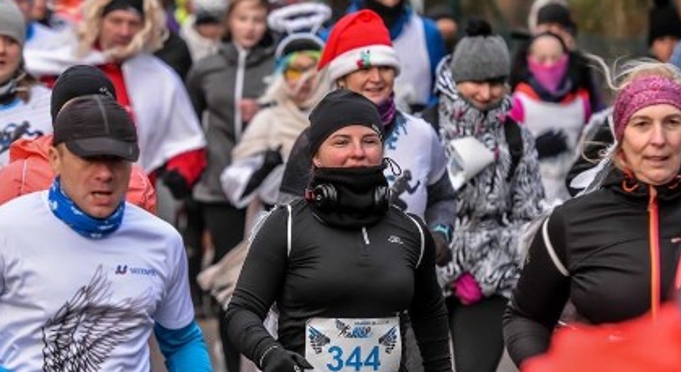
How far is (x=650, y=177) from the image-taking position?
36.1 ft

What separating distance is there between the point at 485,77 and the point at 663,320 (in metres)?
9.90

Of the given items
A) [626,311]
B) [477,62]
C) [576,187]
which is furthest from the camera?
[477,62]

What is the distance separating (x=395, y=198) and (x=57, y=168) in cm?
322

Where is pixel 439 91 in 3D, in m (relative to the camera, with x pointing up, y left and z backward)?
(0.38, -0.40, -16.99)

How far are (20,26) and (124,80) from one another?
10.0 feet

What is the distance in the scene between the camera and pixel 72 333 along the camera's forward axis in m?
11.0

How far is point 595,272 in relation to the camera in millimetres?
11014

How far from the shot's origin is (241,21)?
23506mm

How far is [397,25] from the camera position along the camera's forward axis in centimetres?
2263

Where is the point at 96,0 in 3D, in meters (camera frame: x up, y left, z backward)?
(0.85, 1.12, -19.21)

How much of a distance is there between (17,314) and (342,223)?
5.89 ft

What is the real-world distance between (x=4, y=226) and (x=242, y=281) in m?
1.78

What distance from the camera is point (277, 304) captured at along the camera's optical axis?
1289 centimetres

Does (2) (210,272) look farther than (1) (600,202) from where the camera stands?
Yes

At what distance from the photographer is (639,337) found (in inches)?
257

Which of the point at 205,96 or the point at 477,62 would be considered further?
the point at 205,96

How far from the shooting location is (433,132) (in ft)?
50.5

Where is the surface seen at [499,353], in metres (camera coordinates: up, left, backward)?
(-0.64, -0.61, -16.02)

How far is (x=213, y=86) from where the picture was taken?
23264 millimetres

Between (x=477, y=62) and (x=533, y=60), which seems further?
(x=533, y=60)

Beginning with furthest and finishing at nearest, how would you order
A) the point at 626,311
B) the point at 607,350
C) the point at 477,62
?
the point at 477,62, the point at 626,311, the point at 607,350

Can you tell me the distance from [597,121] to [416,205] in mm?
908
